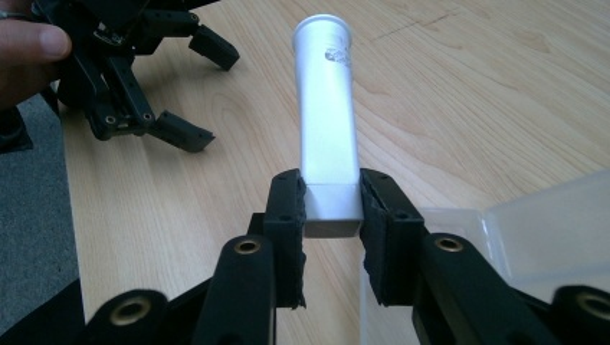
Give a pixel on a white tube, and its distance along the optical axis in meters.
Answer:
(327, 114), 0.111 meters

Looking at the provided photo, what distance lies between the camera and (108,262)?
0.652ft

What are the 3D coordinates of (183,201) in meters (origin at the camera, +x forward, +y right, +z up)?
(0.219, -0.085, -0.020)

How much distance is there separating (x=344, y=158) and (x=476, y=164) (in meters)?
0.166

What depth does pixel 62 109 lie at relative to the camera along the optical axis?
0.273 meters

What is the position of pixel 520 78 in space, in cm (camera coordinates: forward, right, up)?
(26.9, 18.8, 8.3)

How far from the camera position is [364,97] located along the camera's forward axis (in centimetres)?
26.5

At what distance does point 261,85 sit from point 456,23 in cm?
20.9

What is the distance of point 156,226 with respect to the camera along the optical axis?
0.690 ft

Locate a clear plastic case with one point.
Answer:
(531,230)

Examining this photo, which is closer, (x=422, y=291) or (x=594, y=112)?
(x=422, y=291)

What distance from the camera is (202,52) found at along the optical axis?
0.913ft

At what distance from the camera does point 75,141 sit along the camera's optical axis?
0.833ft

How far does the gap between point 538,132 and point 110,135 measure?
0.305 m

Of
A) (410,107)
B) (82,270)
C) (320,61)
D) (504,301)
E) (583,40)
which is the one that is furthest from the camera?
(583,40)

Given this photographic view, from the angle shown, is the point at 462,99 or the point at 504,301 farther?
the point at 462,99

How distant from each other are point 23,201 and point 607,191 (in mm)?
1317

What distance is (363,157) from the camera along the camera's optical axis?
232mm

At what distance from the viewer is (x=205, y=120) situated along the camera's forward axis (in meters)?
0.261
